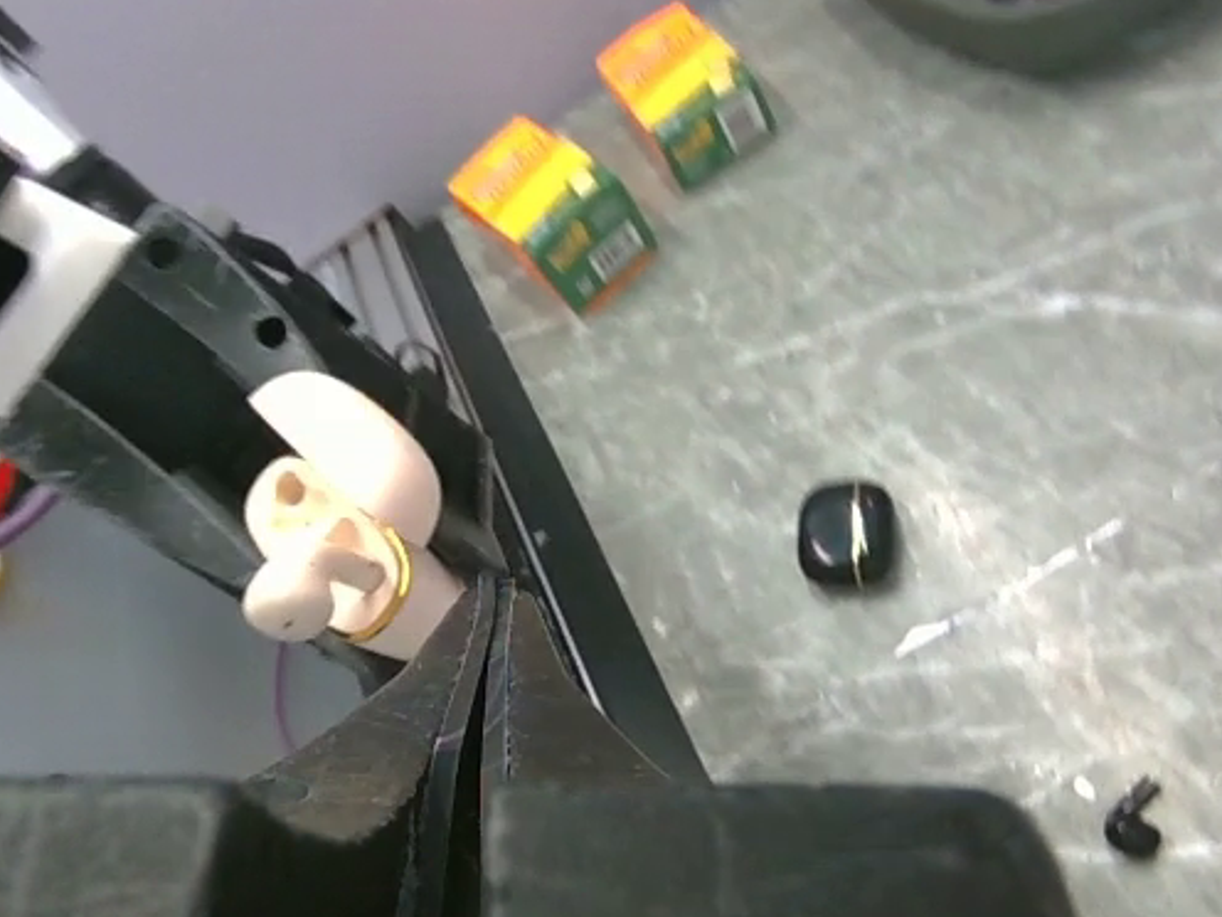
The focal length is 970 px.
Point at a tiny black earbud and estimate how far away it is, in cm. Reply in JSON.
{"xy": [1134, 836], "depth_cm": 35.2}
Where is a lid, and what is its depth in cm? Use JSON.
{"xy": [333, 425], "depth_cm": 17.6}
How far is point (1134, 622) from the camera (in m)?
0.39
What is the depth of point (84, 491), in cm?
22.6
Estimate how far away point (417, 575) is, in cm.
18.0
